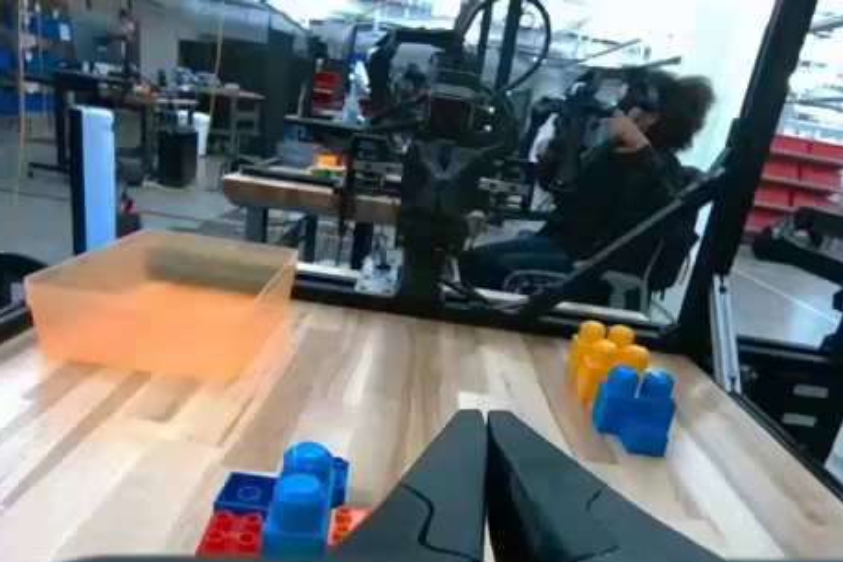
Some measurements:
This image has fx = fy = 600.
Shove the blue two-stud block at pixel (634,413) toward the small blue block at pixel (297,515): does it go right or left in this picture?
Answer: left
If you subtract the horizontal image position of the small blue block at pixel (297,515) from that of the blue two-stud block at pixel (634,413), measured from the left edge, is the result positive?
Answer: yes
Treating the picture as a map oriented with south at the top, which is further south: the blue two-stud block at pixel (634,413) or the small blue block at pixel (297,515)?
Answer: the blue two-stud block
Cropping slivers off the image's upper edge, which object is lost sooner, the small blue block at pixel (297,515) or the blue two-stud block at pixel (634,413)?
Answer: the blue two-stud block
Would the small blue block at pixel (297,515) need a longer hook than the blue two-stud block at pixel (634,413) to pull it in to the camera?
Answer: no
